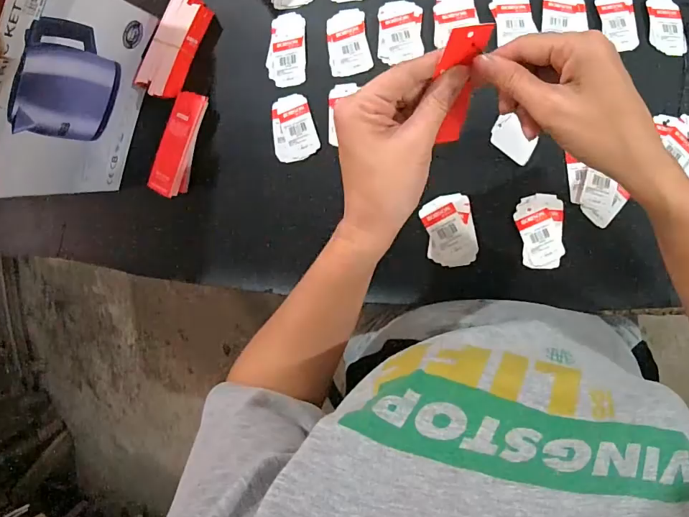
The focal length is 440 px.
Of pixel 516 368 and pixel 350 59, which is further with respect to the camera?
pixel 350 59

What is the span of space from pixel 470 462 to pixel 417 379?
2.29 inches

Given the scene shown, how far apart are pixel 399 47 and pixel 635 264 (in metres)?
0.30

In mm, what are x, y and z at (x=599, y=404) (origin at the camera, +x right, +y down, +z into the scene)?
(146, 91, 220)

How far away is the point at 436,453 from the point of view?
0.681 ft

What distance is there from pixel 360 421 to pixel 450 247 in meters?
0.21

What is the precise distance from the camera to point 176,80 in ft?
1.38

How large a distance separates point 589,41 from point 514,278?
0.780 feet

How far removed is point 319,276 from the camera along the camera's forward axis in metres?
0.29

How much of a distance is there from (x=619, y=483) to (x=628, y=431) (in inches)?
1.54

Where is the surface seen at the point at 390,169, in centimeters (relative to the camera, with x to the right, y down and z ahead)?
(2.7, -5.3, 25.8)

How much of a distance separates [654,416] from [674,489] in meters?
0.06

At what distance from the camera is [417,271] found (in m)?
0.40

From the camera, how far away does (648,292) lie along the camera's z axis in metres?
0.35

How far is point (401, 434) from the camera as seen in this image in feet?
0.71

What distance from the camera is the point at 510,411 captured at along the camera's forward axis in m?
0.23

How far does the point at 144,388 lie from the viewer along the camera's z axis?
159.1cm

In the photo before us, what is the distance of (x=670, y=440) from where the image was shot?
186 mm

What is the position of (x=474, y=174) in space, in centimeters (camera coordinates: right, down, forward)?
(11.5, -7.5, 37.4)
